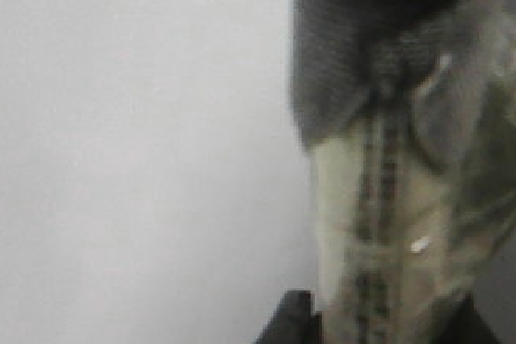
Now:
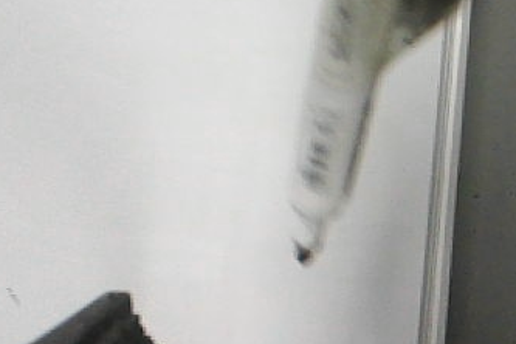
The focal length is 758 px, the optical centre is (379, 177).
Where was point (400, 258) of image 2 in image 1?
out of view
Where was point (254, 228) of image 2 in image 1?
out of view
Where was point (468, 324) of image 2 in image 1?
hidden
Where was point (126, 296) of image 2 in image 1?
on the gripper
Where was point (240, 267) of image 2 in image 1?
out of view
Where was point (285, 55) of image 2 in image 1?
out of view
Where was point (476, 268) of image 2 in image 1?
hidden
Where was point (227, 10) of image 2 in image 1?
out of view
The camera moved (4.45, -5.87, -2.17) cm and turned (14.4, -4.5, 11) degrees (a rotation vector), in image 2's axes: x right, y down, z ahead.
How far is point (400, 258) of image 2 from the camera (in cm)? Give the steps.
In image 1: out of view, so can't triangulate
Depth by eye ≈ 38.9 cm
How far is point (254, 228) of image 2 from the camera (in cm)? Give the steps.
In image 1: out of view, so can't triangulate
Depth by eye ≈ 33.7 cm
